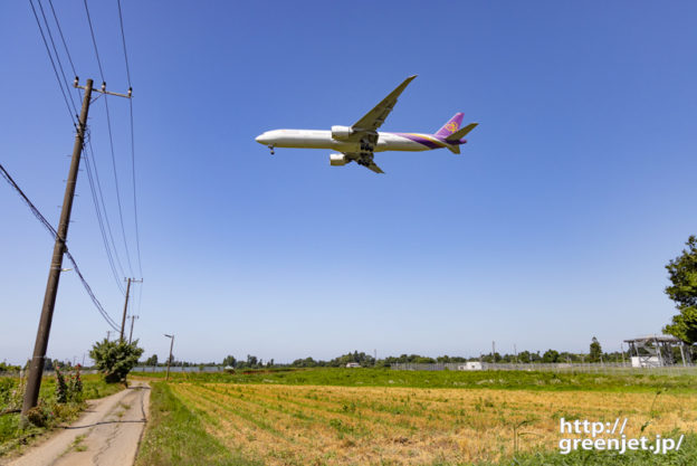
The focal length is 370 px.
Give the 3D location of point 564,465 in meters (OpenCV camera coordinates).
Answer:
(4.54, 4.88, 7.84)

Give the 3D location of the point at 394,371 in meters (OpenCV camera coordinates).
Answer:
(9.89, 29.55, 79.62)

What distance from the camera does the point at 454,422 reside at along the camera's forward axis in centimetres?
1802

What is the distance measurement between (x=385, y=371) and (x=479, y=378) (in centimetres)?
2530

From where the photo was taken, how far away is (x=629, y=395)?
32.6 meters

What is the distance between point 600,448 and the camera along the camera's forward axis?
352 inches

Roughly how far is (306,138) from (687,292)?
45.5m

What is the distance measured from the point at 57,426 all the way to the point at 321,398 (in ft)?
63.2

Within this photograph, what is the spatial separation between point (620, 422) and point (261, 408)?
19728 mm

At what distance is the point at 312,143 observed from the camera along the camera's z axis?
69.9 feet

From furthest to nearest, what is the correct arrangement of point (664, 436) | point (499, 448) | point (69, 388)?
point (69, 388), point (499, 448), point (664, 436)

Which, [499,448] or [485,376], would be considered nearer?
[499,448]

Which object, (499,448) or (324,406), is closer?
(499,448)

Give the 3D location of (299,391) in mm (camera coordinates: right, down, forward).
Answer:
(-5276, 17224, 40531)

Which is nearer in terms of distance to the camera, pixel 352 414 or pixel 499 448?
pixel 499 448

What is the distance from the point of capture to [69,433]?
15719mm

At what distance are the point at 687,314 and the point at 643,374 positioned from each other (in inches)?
534

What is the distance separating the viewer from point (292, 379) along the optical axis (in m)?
72.1

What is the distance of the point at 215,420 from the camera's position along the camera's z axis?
1888 centimetres

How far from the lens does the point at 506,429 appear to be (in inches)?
628

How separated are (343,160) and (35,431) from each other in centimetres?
1848

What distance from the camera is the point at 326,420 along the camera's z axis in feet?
63.0

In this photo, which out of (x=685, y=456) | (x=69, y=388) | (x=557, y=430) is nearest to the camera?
(x=685, y=456)
